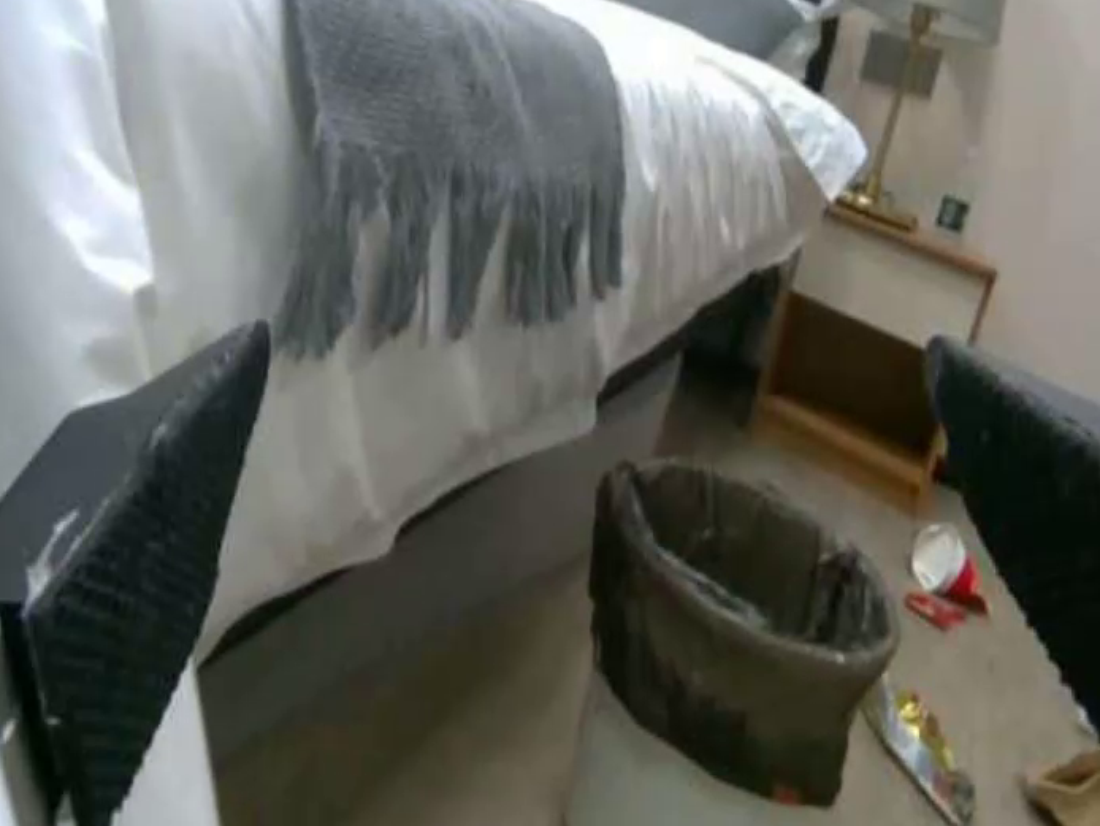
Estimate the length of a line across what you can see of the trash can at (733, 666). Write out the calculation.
Actual span ≈ 21.3 cm
Edge pixels: (594, 653), (875, 681)
Span in the image = √((875 − 594)² + (681 − 653)²) = 282 px
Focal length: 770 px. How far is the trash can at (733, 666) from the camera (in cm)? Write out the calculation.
Distance = focal length × actual span / span in the image = 770 × 21.3 / 282 = 58.2 cm
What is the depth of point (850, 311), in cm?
163.6
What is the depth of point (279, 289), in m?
0.393
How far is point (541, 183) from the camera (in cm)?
59.9
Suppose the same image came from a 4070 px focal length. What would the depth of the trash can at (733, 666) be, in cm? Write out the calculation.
Distance = focal length × actual span / span in the image = 4070 × 21.3 / 282 = 307.4 cm
